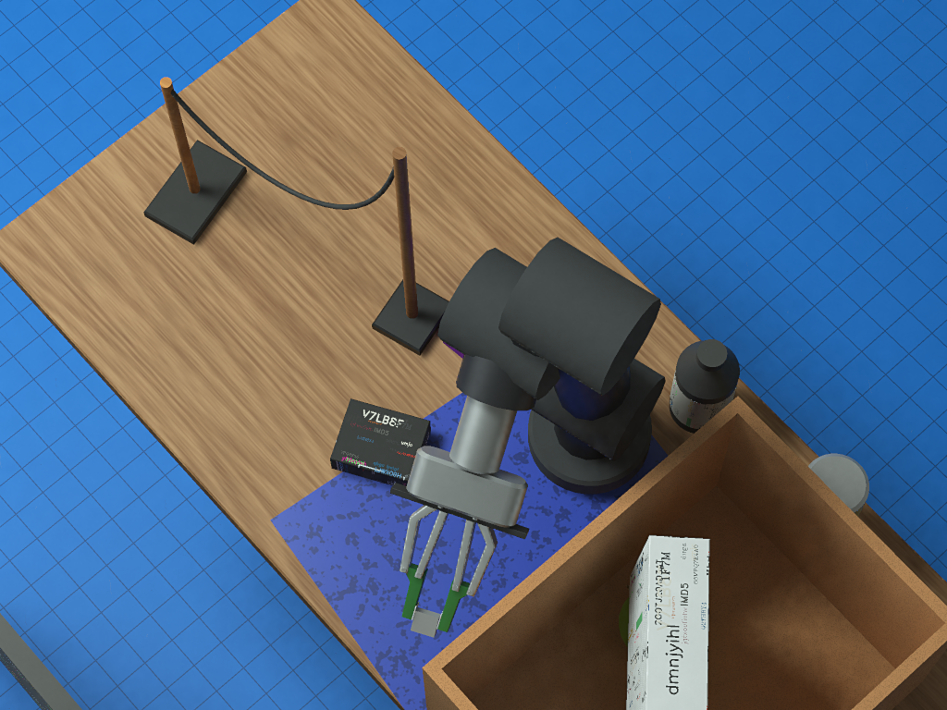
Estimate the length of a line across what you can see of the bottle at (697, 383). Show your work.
True size: about 6.2 cm
Opposite edges: (674, 378), (734, 393)
Size in the image = sqrt((734 - 674)^2 + (393 - 378)^2) = 62 px
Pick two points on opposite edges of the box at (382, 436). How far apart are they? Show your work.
True size: about 7.5 cm
Opposite edges: (370, 479), (390, 410)
Size in the image = sqrt((390 - 370)^2 + (479 - 410)^2) = 72 px
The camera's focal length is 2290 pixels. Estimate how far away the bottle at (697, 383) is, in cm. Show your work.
Distance from the camera = focal length * true size / size in the image = 2290 * 6.2 / 62 = 229.0 cm
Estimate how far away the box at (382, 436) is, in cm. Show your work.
Distance from the camera = focal length * true size / size in the image = 2290 * 7.5 / 72 = 238.5 cm
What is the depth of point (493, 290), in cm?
203.9
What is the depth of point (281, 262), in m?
2.487
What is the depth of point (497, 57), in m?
3.528
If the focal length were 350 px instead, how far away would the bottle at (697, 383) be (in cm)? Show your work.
Distance from the camera = focal length * true size / size in the image = 350 * 6.2 / 62 = 35.0 cm
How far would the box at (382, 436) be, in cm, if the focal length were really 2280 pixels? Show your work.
Distance from the camera = focal length * true size / size in the image = 2280 * 7.5 / 72 = 237.5 cm
